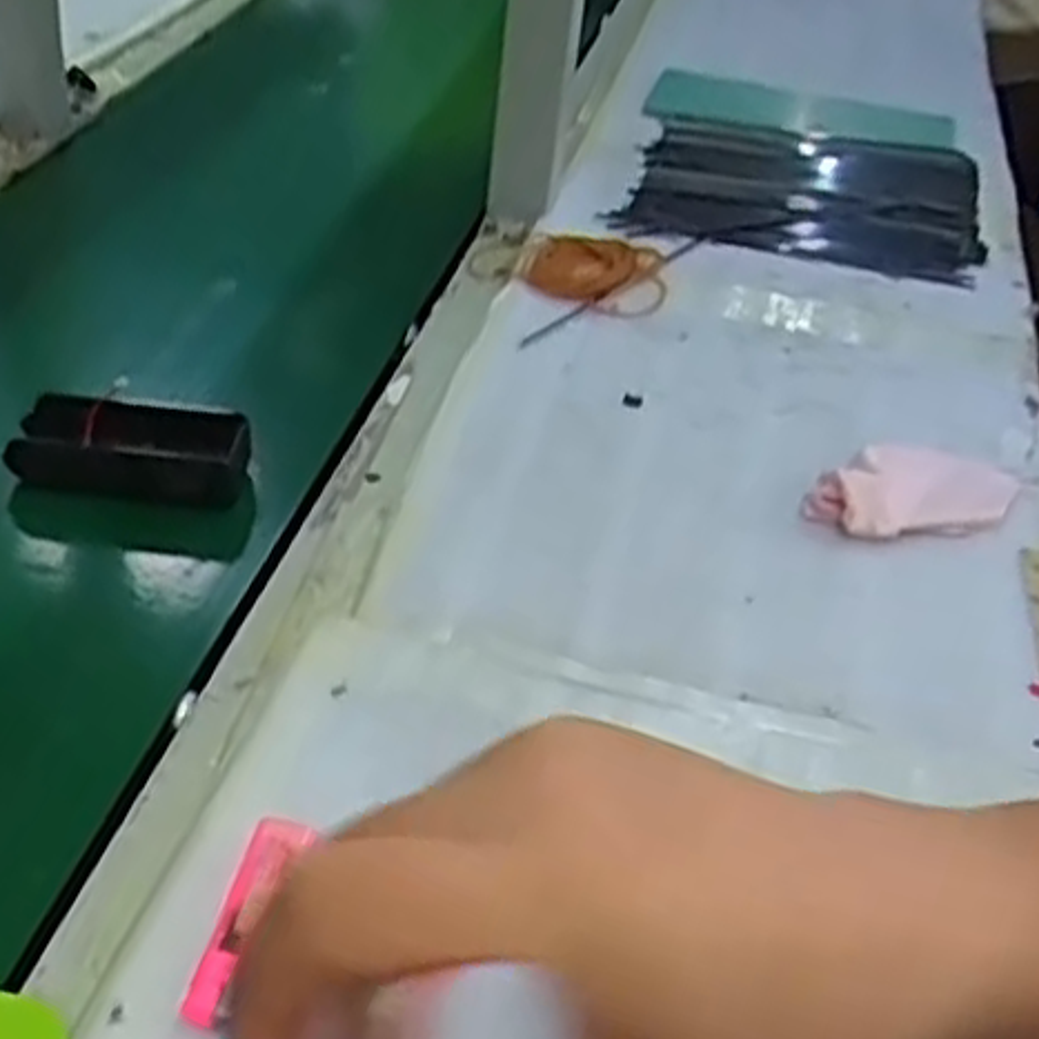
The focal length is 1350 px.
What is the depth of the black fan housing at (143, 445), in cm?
63.5
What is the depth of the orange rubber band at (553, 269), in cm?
80.8
